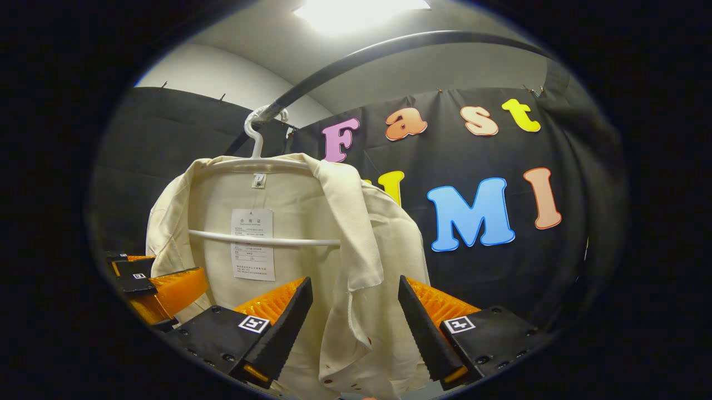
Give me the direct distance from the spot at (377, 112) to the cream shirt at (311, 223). The distance is about 101.9 centimetres.
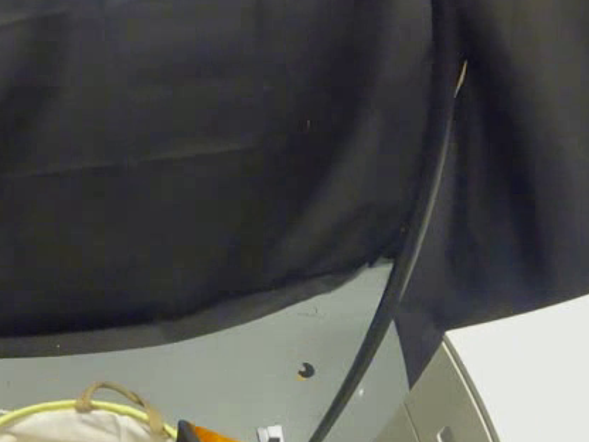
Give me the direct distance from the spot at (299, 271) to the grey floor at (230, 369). The distance is about 33.9 centimetres.
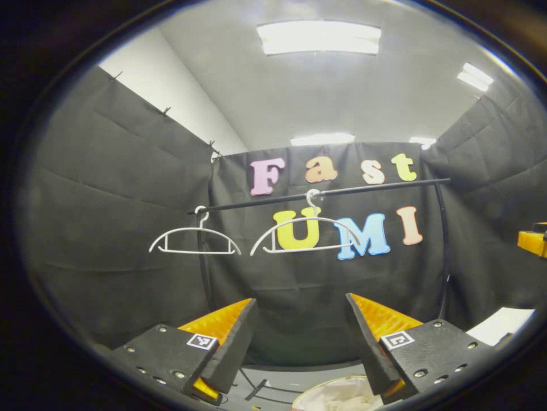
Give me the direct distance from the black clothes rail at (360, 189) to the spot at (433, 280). The distance is about 113.6 centimetres.
